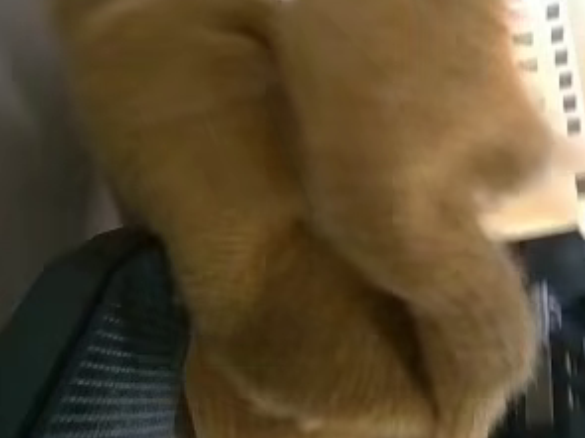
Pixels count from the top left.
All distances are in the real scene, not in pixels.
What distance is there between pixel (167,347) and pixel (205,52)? 1.3in
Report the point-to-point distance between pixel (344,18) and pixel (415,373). 1.6in
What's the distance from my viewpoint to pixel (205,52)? 3.4in
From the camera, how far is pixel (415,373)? 3.5in
